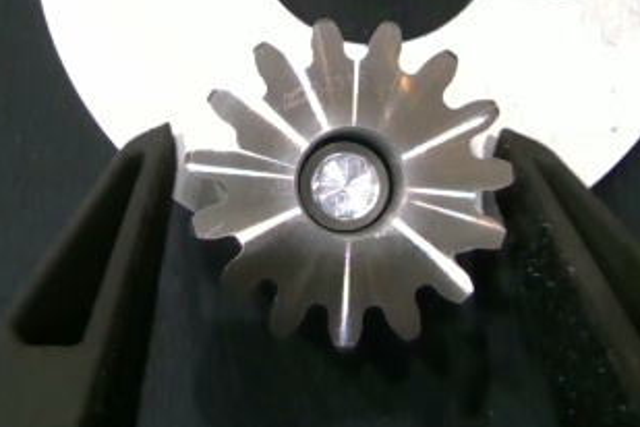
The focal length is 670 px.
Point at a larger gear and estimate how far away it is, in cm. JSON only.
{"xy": [353, 179], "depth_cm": 10.3}
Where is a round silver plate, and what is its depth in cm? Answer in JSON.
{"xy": [570, 36], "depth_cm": 13.7}
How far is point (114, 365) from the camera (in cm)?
7.7
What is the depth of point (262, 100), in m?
0.103
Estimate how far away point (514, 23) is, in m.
0.137
